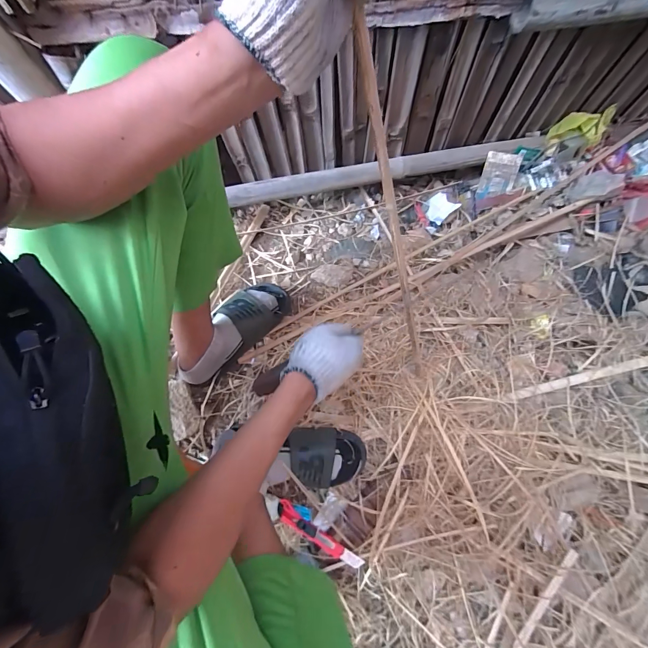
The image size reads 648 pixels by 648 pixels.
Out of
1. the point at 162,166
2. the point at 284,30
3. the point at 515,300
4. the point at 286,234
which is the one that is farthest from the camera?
the point at 286,234

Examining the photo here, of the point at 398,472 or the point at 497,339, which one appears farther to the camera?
the point at 497,339

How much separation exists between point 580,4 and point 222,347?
30.58 inches

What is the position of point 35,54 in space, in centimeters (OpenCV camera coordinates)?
(-39.2, -36.5, 45.1)

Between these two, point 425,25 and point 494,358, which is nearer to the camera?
point 425,25

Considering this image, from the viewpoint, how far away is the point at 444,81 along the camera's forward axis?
0.612 metres

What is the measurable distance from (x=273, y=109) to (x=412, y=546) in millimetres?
847

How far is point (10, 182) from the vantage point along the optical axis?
28.1 centimetres

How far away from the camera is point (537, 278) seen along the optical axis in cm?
70.6

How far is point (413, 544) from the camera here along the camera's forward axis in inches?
23.73

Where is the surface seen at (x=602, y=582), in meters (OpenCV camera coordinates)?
(0.479, 0.444, 0.571)

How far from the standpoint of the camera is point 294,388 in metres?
0.403

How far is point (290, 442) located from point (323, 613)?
0.788ft

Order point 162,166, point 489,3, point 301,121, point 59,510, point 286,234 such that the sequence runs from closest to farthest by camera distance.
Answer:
point 59,510 < point 162,166 < point 489,3 < point 301,121 < point 286,234

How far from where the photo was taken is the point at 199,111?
0.270m

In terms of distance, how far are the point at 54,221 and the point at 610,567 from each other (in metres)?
0.982

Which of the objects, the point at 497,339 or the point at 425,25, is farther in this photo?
the point at 497,339

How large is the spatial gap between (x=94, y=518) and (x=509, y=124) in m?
0.933

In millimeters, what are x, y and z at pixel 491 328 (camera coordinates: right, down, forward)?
(356, 9, 707)

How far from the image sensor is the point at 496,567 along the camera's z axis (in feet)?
1.922

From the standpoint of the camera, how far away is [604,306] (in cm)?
65.4

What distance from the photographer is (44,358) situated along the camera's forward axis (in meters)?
0.210

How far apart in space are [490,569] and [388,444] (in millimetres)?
269
